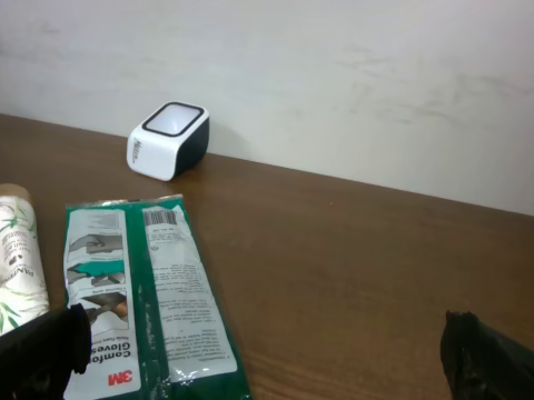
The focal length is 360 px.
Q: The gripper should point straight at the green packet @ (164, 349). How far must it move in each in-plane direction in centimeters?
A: left 7.0 centimeters / down 14.4 centimeters
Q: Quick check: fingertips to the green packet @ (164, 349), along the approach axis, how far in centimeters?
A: 12.7 centimeters
